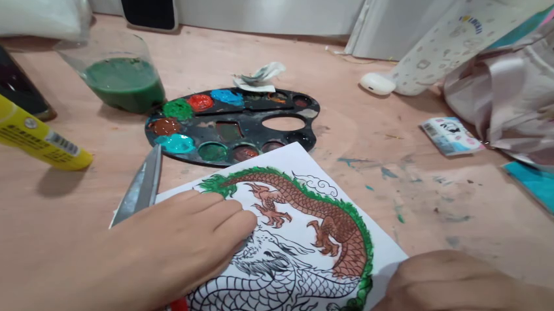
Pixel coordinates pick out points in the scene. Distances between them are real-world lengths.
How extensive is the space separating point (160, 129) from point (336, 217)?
21.9cm

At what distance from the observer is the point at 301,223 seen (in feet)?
0.640

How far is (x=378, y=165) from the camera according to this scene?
0.266 m

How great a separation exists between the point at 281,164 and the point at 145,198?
0.135 meters

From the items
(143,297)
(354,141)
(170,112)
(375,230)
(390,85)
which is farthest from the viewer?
(390,85)

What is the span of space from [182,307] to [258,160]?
0.553 feet

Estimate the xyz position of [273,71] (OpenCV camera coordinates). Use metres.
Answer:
(-0.006, -0.144, 0.279)

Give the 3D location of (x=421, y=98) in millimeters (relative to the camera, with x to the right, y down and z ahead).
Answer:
(246, -129, 386)

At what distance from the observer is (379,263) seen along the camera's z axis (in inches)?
7.45

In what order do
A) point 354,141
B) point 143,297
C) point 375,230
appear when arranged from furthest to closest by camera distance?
point 354,141, point 375,230, point 143,297

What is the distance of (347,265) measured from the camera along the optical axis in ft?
0.600

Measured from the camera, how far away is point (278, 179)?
0.216 meters

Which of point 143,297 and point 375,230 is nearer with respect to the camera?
point 143,297

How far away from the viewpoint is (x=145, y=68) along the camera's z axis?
18.4cm

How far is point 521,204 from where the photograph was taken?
28.9 cm

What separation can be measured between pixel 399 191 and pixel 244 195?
0.182 meters

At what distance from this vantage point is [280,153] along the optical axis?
23.1 centimetres

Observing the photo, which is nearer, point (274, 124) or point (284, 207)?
point (284, 207)

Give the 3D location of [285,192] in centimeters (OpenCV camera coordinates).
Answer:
(0.8, 5.0, 21.0)

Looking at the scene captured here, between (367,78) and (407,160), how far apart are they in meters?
0.185

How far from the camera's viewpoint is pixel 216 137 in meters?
0.226

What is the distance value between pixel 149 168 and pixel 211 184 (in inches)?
2.36

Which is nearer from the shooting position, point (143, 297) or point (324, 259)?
point (143, 297)
